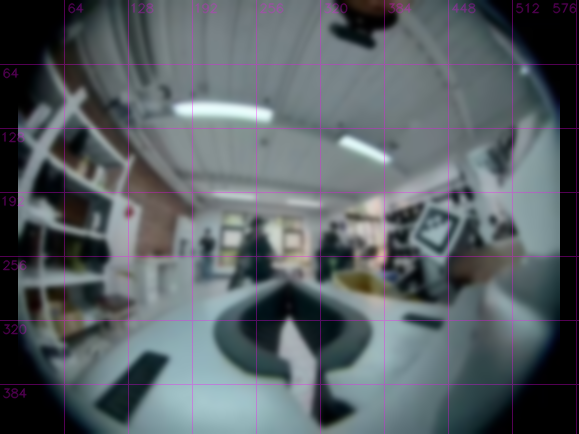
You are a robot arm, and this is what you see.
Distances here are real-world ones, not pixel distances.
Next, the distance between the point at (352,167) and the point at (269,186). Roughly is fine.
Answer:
7 ft
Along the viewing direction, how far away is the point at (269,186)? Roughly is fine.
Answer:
12 ft
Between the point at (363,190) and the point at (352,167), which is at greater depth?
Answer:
The point at (363,190)
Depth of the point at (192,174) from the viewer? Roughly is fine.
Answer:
10 ft
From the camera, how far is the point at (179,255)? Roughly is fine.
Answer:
10 ft
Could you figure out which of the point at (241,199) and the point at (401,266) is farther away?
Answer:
The point at (241,199)
